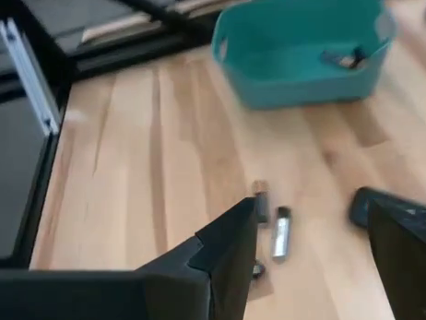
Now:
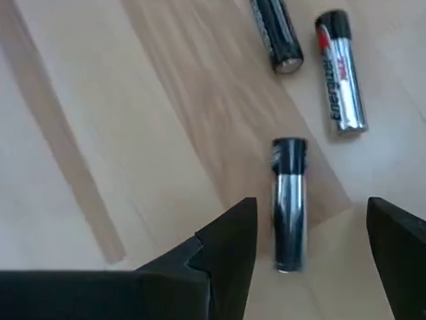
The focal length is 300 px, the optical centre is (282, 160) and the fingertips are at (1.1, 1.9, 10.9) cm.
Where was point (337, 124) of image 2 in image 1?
[274, 254]
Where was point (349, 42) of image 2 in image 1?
[287, 220]
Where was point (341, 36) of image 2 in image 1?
[284, 217]
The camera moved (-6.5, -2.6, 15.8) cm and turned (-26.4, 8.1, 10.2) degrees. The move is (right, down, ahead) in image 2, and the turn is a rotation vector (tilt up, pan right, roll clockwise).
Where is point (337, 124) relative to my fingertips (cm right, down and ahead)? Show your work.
Match in image 1: (274, 254)
Lens distortion: small
With the camera's turn undone = (274, 254) rotated by (26.4, -8.1, -10.2) degrees = (236, 117)
Shift in x = 236 - 337 = -101 px
Pixels from centre = 236 - 282 = -46 px
Depth = (focal length * move right - pixels from centre * move ahead) / shift = (300 * (-6.5) - (-46) * 15.8) / (-101) = (-1950 - (-726.8)) / (-101) = -1223.2 / (-101) = 12.1 cm
Right of the camera = (x - centre x) * depth / focal length = (337 - 282) * 12.1 / 300 = 2.2 cm
Down from the camera = (y - centre y) * depth / focal length = (124 - 160) * 12.1 / 300 = -1.5 cm
From the fingertips = (right, down, depth) - fingertips = (2.2, -1.5, 12.1) - (1.1, 1.9, 10.9) = (1.1, -3.4, 1.2) cm
Between the fingers? no
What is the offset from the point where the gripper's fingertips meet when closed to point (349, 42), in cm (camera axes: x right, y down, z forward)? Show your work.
Match in image 1: (287, 220)
Lens distortion: small
With the camera's turn undone = (287, 220) rotated by (26.4, -8.1, -10.2) degrees = (242, 82)
Shift in x = 242 - 349 = -107 px
Pixels from centre = 242 - 282 = -40 px
Depth = (focal length * move right - pixels from centre * move ahead) / shift = (300 * (-6.5) - (-40) * 15.8) / (-107) = (-1950 - (-632)) / (-107) = -1318 / (-107) = 12.3 cm
Right of the camera = (x - centre x) * depth / focal length = (349 - 282) * 12.3 / 300 = 2.7 cm
Down from the camera = (y - centre y) * depth / focal length = (42 - 160) * 12.3 / 300 = -4.8 cm
From the fingertips = (right, down, depth) - fingertips = (2.7, -4.8, 12.3) - (1.1, 1.9, 10.9) = (1.6, -6.7, 1.4) cm
Between the fingers? no
